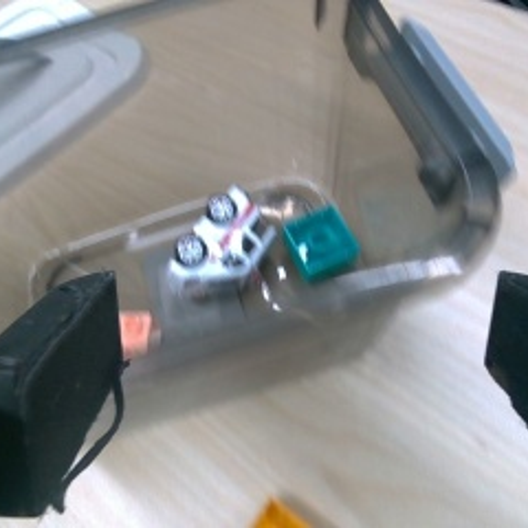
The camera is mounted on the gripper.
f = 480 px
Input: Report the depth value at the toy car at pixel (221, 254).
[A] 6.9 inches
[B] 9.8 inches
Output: B
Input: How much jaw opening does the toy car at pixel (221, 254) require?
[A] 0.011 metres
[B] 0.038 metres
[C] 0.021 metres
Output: B
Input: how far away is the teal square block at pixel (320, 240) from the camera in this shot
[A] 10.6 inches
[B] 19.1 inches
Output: A
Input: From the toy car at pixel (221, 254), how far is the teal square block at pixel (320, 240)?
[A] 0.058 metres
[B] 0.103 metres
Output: A
